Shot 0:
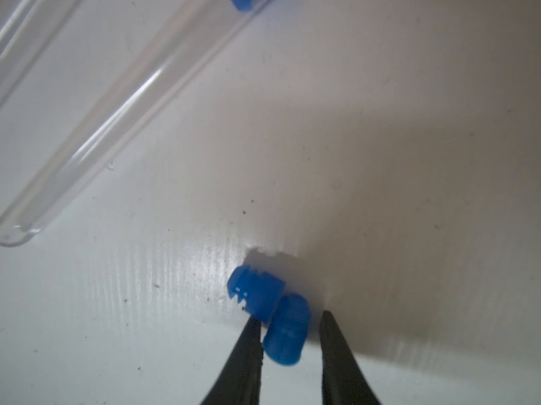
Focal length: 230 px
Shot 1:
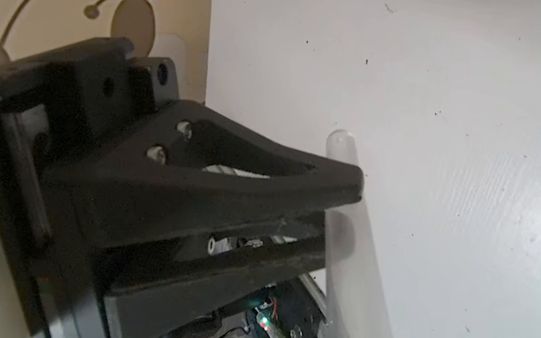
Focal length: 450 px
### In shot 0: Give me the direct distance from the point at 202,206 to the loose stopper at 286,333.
Best guess: 58 mm.

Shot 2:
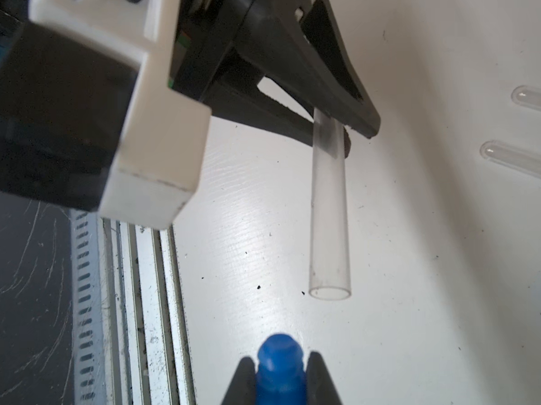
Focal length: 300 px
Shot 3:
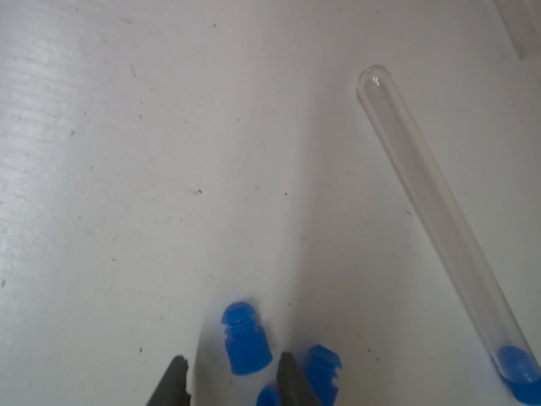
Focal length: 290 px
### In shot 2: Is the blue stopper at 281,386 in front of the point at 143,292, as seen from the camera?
yes

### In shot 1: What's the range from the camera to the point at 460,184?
263 mm.

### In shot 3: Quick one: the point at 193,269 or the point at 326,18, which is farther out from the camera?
The point at 326,18 is more distant.

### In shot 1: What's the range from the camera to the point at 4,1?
It's roughly 548 mm from the lens.

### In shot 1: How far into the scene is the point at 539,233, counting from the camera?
222 mm.

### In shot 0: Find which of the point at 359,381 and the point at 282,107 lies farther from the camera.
It's the point at 282,107.

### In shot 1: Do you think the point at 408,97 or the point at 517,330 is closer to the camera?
the point at 517,330

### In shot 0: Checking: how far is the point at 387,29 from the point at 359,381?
Somewhere around 105 mm.

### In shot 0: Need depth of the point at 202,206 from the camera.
Roughly 99 mm from the viewpoint.

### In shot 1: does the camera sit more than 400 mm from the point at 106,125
no

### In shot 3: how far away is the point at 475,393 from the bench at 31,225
Around 211 mm, point to point.

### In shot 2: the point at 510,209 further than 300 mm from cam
no

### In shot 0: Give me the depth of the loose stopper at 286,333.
84 mm, roughly.

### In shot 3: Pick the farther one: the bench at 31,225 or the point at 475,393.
That's the point at 475,393.

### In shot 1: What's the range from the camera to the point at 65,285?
Somewhere near 144 mm.

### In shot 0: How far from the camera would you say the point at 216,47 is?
Around 86 mm.

